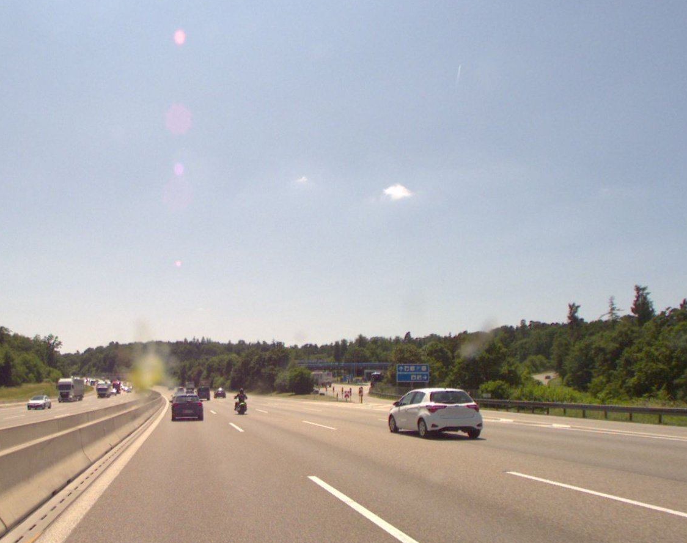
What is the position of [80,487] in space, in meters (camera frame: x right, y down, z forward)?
(-4.08, 3.30, 8.37)

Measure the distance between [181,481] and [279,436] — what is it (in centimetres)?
1019

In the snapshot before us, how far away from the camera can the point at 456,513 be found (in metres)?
7.31

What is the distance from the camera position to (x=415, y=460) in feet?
41.6

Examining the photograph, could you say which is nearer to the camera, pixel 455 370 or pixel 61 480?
pixel 61 480

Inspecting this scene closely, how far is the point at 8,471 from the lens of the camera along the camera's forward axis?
615cm

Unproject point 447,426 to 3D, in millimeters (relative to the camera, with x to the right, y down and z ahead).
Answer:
(2682, 4158, 16950)

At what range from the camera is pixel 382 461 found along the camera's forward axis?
40.5 ft

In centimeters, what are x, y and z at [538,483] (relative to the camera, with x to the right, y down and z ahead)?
(289, 324, 986)

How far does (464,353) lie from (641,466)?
184 ft

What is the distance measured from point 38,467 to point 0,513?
218 centimetres

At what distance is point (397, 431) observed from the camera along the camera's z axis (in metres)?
20.8

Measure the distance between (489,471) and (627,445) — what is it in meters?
6.63

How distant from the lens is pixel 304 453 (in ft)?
45.7

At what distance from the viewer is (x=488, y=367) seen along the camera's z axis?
221ft

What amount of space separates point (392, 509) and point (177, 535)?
3018 mm

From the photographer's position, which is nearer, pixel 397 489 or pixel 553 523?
pixel 553 523

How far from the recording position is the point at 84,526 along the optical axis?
229 inches

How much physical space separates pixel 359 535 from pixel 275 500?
2128 mm

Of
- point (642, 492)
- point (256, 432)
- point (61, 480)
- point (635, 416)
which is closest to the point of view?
point (61, 480)

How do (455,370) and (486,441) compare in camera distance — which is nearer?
(486,441)

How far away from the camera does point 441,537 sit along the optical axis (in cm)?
608

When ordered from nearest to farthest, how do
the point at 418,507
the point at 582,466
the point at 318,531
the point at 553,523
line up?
the point at 318,531 < the point at 553,523 < the point at 418,507 < the point at 582,466
